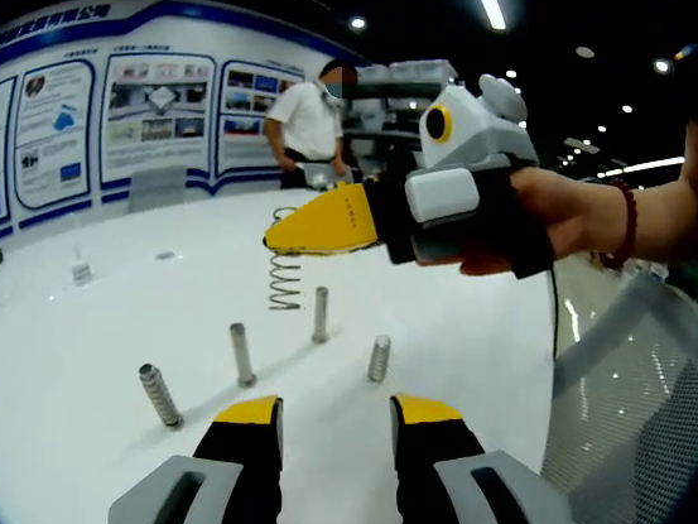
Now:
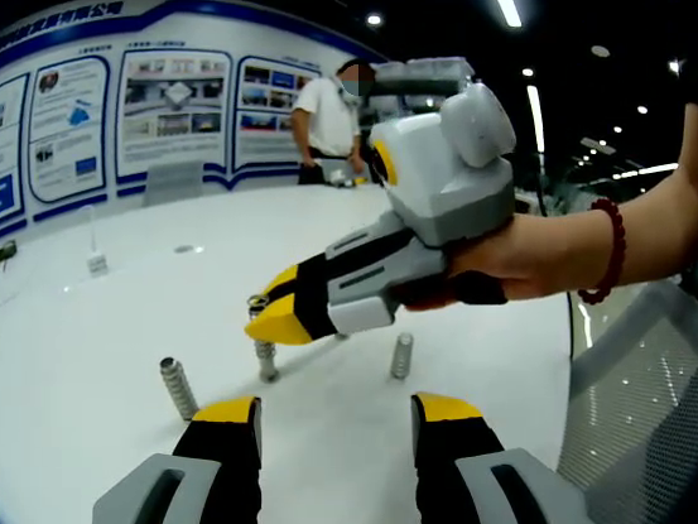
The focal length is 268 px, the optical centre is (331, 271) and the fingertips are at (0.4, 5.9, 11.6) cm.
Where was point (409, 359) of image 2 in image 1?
[386, 362]
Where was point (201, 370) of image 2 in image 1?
[180, 376]
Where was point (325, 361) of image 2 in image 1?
[302, 365]
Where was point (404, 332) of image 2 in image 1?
[381, 335]
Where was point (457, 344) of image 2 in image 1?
[436, 345]
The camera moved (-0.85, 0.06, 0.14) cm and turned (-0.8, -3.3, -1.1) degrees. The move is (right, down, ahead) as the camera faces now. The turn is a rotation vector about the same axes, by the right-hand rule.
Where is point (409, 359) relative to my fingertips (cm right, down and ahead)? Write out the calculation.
Match in image 1: (386, 362)
Lens distortion: small
Corrected for the turn = (386, 362) rotated by (0.8, 3.3, 1.1) degrees = (400, 360)
Parallax in x = 400 - 409 = -9 px, too small to triangulate
Estimated depth ≈ 22.6 cm
Right of the camera ≈ 7.0 cm
Down from the camera ≈ 7.9 cm
From the fingertips = (right, down, depth) - fingertips = (7.0, 7.9, 22.6) - (0.4, 5.9, 11.6) = (6.6, 2.0, 11.0) cm
Between the fingers? no
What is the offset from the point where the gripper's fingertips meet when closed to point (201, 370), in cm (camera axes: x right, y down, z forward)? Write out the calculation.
Match in image 1: (180, 376)
Lens distortion: too large to triangulate
Estimated depth ≈ 20.4 cm
Right of the camera ≈ -11.4 cm
Down from the camera ≈ 8.7 cm
From the fingertips = (right, down, depth) - fingertips = (-11.4, 8.7, 20.4) - (0.4, 5.9, 11.6) = (-11.8, 2.8, 8.8) cm
Between the fingers? no
